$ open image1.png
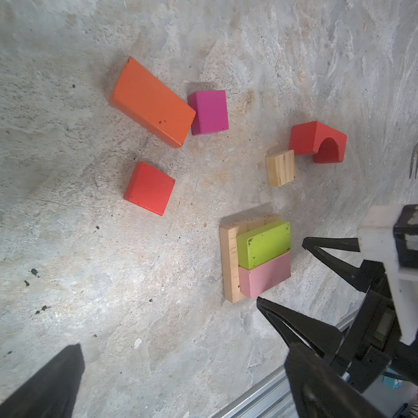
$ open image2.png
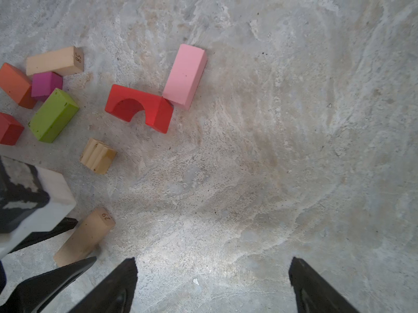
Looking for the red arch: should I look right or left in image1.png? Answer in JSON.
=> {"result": "right"}
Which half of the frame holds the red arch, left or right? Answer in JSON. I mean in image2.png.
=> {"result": "left"}
